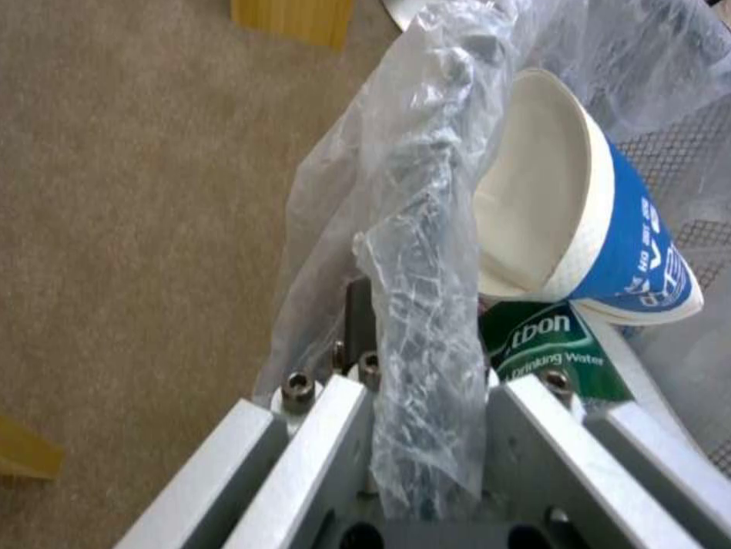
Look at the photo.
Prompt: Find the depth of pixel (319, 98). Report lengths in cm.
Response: That's 76.2 cm.

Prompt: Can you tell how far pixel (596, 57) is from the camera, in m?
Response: 0.150 m, roughly.

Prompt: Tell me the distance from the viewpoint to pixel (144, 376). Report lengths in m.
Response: It's roughly 0.472 m from the lens.

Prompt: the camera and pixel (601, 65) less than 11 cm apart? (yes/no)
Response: No.

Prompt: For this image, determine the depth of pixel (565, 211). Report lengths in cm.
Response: 11.1 cm.

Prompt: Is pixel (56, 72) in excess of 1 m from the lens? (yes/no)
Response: No.

